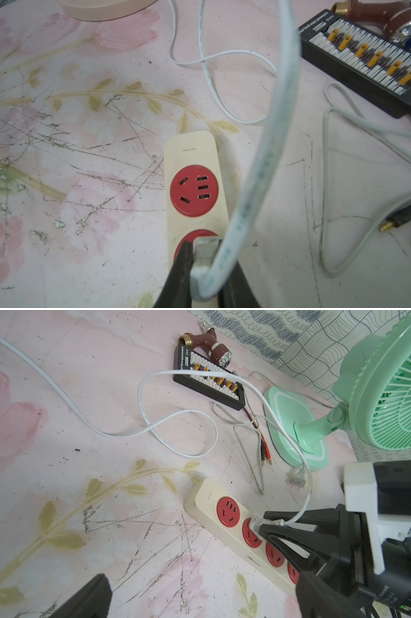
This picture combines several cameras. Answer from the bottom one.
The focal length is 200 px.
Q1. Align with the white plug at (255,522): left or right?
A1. right

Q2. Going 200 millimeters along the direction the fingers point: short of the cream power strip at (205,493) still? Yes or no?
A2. no

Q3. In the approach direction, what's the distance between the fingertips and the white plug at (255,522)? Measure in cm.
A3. 14.1

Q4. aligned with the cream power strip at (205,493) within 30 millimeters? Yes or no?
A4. no

